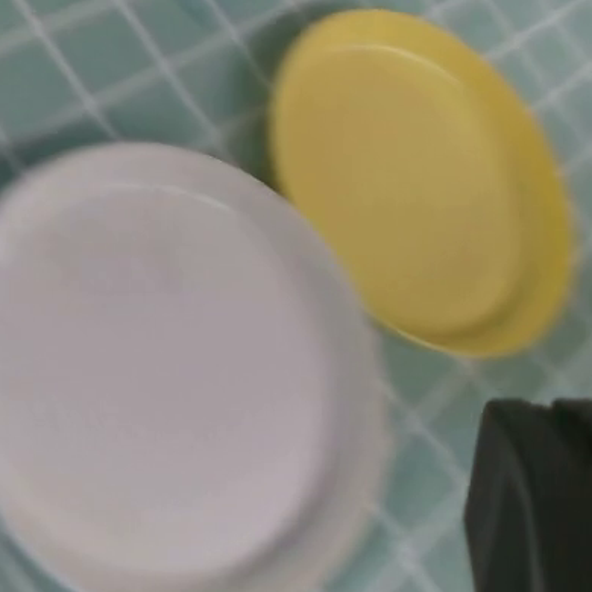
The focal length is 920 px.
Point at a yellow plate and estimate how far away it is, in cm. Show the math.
Position in the image: (413, 158)
Edges: (316, 26), (538, 334)
Size in the image = sqrt((538 - 316)^2 + (334 - 26)^2) = 380 px
Real size: about 18.0 cm
Depth = focal length * real size / size in the image = 920 * 18.0 / 380 = 43.6 cm
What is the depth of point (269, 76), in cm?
43.6
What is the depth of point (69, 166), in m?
0.368
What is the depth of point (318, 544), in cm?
35.1
